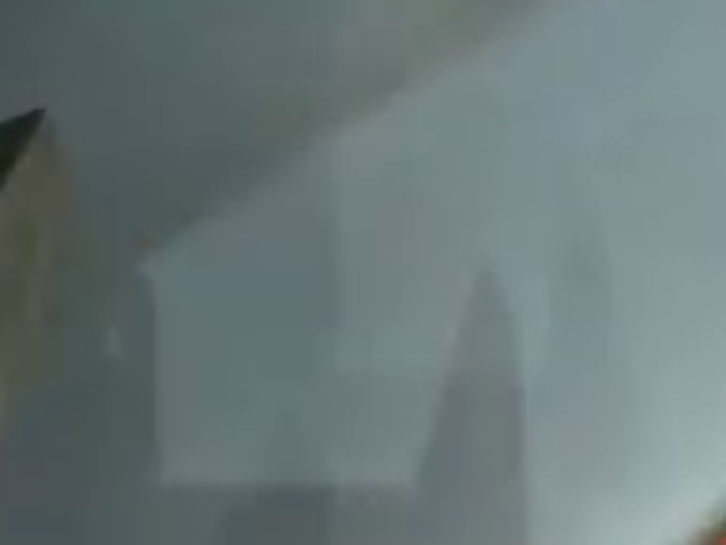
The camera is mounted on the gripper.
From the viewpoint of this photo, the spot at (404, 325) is 26 centimetres away.
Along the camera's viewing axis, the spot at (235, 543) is 24 centimetres out.
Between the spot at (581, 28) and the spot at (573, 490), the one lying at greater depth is the spot at (581, 28).
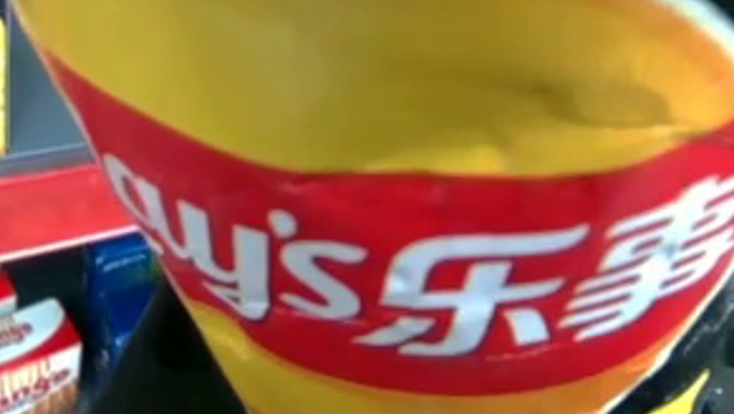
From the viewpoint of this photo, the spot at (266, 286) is 6 centimetres away.
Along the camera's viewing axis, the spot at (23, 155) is 38 centimetres out.
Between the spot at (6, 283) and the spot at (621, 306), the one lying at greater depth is the spot at (6, 283).
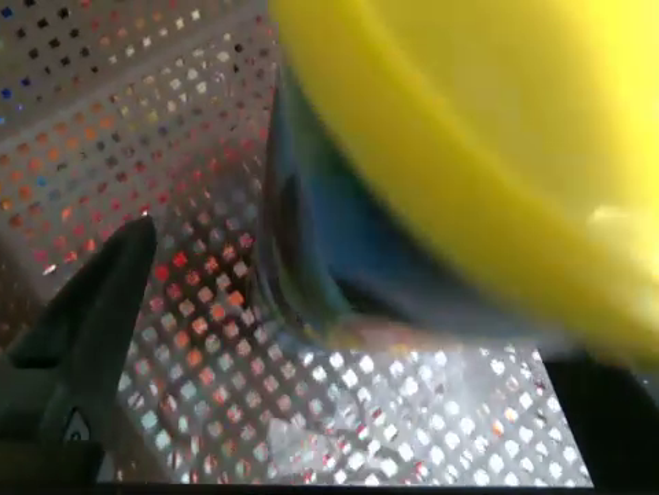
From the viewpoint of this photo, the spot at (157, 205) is 23 centimetres away.
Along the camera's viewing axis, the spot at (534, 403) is 25 centimetres out.
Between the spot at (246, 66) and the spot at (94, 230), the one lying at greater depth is the spot at (246, 66).
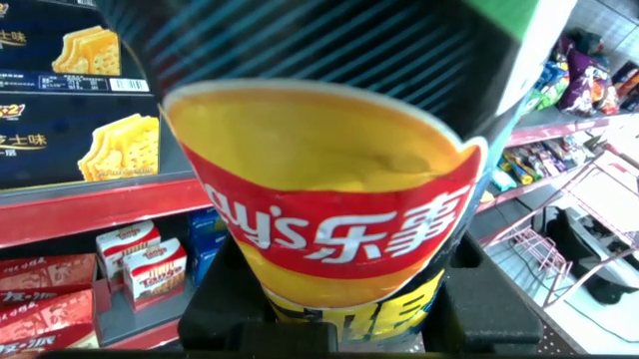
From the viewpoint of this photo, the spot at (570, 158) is 166 centimetres away.
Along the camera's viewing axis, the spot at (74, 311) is 49 centimetres out.
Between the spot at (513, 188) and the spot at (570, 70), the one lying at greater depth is the spot at (513, 188).
